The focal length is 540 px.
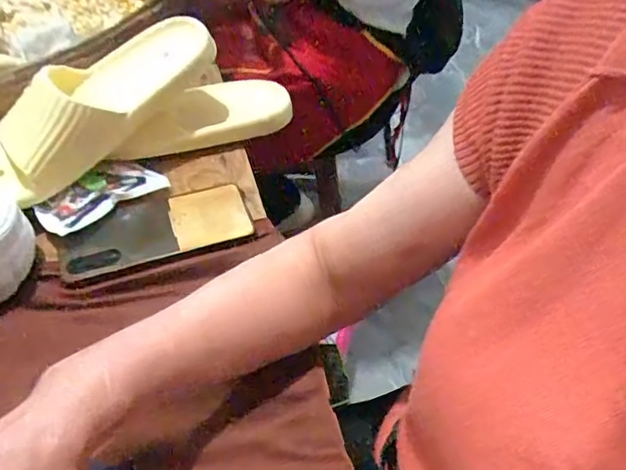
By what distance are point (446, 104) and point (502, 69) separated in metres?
0.61

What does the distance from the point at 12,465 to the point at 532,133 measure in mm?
276

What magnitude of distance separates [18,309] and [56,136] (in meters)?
0.14

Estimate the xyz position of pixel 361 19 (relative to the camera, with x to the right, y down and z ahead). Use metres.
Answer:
(0.061, -0.275, 0.692)

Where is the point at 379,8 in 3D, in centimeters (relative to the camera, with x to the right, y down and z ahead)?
(8.5, -29.1, 70.0)

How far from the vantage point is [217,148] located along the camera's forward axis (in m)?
0.56

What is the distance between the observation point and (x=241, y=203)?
494mm

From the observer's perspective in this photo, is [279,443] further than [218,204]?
No

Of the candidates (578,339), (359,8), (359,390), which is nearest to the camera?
(578,339)

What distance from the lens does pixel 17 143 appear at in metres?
0.50

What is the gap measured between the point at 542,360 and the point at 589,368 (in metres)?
0.02

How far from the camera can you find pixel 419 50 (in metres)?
0.81

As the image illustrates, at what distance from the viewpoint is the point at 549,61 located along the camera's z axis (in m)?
0.24

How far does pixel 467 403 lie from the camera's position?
24.7 centimetres

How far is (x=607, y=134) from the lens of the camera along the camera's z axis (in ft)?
0.75

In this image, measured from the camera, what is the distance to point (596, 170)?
9.03 inches

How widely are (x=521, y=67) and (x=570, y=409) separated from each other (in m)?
0.15

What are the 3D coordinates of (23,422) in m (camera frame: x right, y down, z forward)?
(-0.137, 0.089, 0.257)

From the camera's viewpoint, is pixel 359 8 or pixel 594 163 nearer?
pixel 594 163

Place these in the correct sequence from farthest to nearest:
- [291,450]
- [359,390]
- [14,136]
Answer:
[359,390] → [14,136] → [291,450]

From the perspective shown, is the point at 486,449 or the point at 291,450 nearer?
the point at 486,449

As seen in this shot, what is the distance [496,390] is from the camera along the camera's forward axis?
236 millimetres

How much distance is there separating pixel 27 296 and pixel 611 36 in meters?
0.44
